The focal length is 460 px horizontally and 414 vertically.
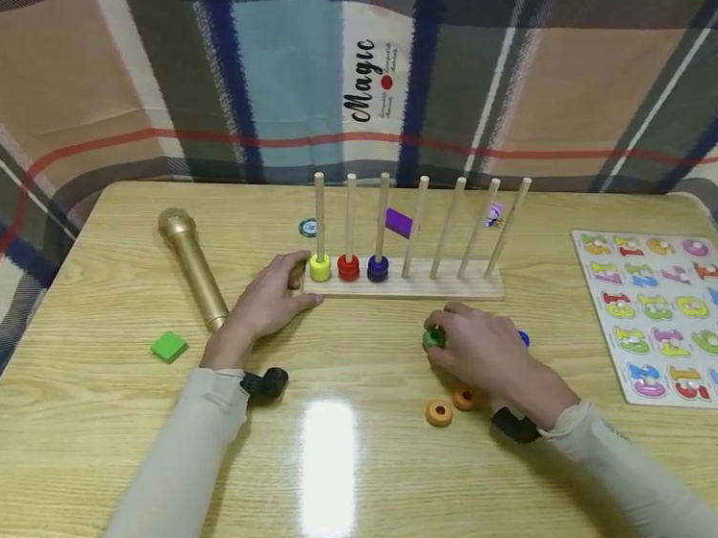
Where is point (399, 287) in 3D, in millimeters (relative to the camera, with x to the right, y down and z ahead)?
(56, 27, 628)

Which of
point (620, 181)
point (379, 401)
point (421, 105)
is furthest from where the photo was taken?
point (620, 181)

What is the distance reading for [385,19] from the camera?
0.53 meters

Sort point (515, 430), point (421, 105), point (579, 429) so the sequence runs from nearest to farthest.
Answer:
point (579, 429), point (515, 430), point (421, 105)

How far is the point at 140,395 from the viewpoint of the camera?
21.11 inches

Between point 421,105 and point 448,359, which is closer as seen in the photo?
point 448,359

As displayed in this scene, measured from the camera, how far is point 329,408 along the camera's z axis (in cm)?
53.6

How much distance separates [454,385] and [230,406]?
24.9 cm

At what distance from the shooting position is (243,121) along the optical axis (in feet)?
2.13

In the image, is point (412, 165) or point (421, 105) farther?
point (412, 165)

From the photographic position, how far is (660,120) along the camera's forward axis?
2.030 feet

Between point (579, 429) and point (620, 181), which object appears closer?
point (579, 429)

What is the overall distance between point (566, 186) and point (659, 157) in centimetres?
14.0

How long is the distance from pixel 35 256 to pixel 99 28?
322 mm

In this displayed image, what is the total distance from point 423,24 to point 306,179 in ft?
1.09

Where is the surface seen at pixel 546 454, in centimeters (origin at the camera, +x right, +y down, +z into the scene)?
(20.4, 22.4, 50.5)

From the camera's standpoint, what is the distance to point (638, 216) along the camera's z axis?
0.72 m

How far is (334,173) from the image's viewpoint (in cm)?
74.3

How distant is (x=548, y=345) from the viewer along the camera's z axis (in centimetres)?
58.2

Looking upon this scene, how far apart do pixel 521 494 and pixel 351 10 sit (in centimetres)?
62.8

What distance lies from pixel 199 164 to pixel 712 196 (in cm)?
83.9

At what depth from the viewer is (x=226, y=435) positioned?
464mm

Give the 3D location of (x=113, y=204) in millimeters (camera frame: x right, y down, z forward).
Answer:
(-375, -111, 712)
